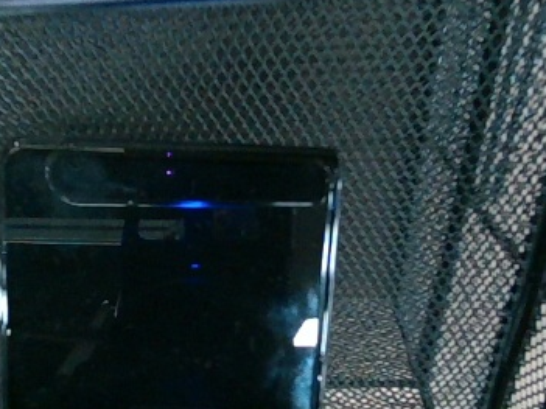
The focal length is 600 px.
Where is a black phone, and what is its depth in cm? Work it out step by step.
Pixel: (168, 268)
Edges: (2, 395), (319, 395)
Span in pixels = 319 - 2 = 317 px
True span: about 7.4 cm
Distance = focal length * true span / span in pixels = 600 * 7.4 / 317 = 14.0 cm
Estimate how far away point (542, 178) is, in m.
0.17
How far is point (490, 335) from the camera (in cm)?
20.5
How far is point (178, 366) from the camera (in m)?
0.14
